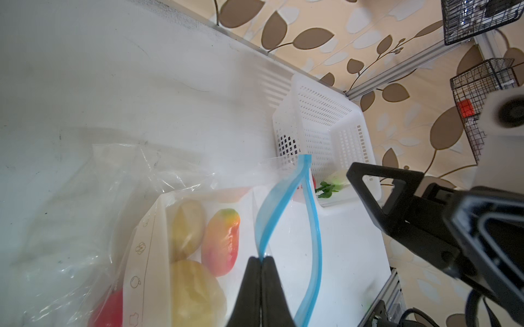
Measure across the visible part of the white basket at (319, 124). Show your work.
Real size ≈ 19.7 cm
Edges: (311, 163), (345, 97)
Size in the image = √((345 − 311)² + (163 − 97)²) = 74 px
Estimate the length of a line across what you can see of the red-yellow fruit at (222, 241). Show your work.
Real size ≈ 4.5 cm
Edges: (202, 240), (238, 243)
Size in the image = √((238 − 202)² + (243 − 240)²) = 36 px
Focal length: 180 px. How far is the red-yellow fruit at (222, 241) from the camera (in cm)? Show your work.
Distance from the camera = focal length × real size ÷ size in the image = 180 × 4.5 ÷ 36 = 22.5 cm
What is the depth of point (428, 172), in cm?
67.4
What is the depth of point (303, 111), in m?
0.510
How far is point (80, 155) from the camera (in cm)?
21.0
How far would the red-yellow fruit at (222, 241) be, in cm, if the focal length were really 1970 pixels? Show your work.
Distance from the camera = focal length × real size ÷ size in the image = 1970 × 4.5 ÷ 36 = 246.2 cm
